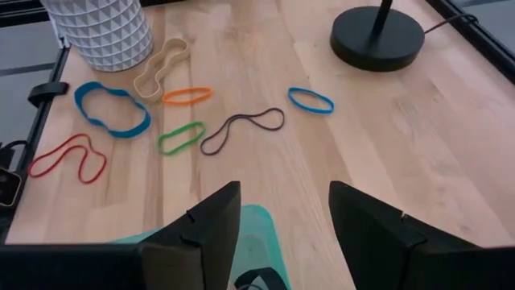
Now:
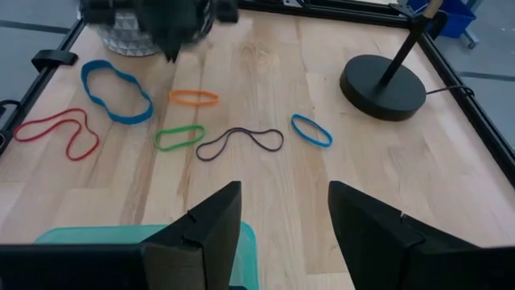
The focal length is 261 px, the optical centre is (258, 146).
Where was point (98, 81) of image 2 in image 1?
[93, 103]
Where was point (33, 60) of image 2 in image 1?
[29, 98]
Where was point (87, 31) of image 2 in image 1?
[71, 57]
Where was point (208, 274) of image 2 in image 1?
on the gripper
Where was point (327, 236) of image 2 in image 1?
hidden
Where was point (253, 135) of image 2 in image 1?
[253, 119]
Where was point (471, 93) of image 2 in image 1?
[474, 19]
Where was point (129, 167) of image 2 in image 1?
[139, 177]
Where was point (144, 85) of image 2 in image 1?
[136, 96]
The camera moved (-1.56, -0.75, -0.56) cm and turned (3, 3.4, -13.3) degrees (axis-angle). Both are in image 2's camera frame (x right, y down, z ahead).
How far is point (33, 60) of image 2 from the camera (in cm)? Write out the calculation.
Match in image 1: (29, 98)
Lens distortion: small
Without the rotation = (29, 98) rotated by (-3, -3.4, 13.3) degrees = (20, 55)
Disparity in x = 20 - 33 = -13 px
Pixels from centre = 20 - 258 = -238 px
Depth = (focal length * move right - pixels from centre * move ahead) / disparity = (261 * (-1.56) - (-238) * (-0.56)) / (-13) = (-407.16 - 133.28) / (-13) = -540.44 / (-13) = 41.6 cm
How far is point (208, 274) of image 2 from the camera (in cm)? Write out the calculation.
Match in image 1: it moves with the camera, so can't triangulate
Estimated depth: about 6.3 cm
